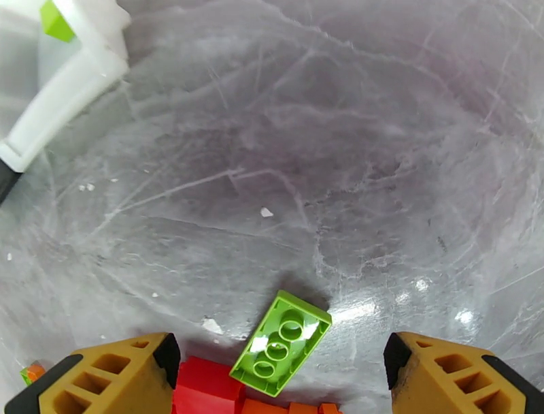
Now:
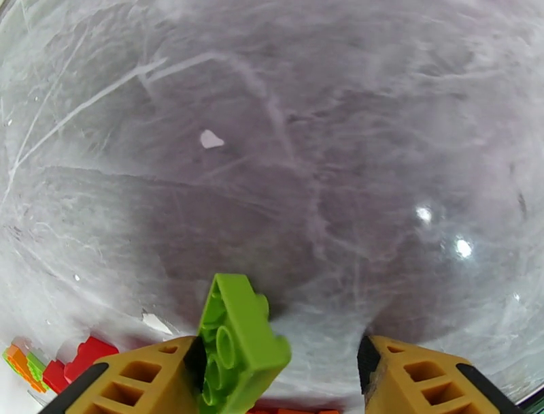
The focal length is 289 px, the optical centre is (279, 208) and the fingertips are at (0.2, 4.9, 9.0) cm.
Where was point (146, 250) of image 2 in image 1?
[219, 273]
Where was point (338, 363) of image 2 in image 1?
[333, 353]
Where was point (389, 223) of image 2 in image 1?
[356, 256]
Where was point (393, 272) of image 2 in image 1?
[361, 285]
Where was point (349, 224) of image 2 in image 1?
[335, 257]
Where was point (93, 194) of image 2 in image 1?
[187, 237]
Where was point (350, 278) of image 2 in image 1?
[336, 288]
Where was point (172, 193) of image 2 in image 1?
[242, 239]
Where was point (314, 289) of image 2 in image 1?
[317, 296]
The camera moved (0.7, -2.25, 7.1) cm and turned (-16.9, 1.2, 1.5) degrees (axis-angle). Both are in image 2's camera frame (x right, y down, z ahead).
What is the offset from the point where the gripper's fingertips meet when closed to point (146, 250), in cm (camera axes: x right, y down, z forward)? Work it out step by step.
Same point in image 1: (219, 273)
Lens distortion: too large to triangulate
Depth by eye ≈ 8.4 cm
Right of the camera ≈ -4.2 cm
Down from the camera ≈ 1.4 cm
From the fingertips = (right, down, depth) − fingertips = (-4.2, 1.4, 8.4) − (0.2, 4.9, 9.0) = (-4.4, -3.5, -0.6) cm
Between the fingers? no
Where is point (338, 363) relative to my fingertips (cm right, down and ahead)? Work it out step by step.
Same point in image 1: (333, 353)
Lens distortion: small
With the camera's turn undone = (333, 353) rotated by (16.9, -1.2, -1.5) degrees = (324, 256)
Disparity in y = 256 − 363 = -107 px
Pixels from centre = 256 − 208 = 48 px
Depth = (focal length × move down − pixels from centre × move ahead) ÷ disparity = (289 × (-2.25) − 48 × 7.1) ÷ (-107) = (-650.25 − 340.8) ÷ (-107) = -991.05 ÷ (-107) = 9.3 cm
Right of the camera ≈ 2.2 cm
Down from the camera ≈ 5.7 cm
From the fingertips = (right, down, depth) − fingertips = (2.2, 5.7, 9.3) − (0.2, 4.9, 9.0) = (2.0, 0.8, 0.3) cm
Between the fingers? yes
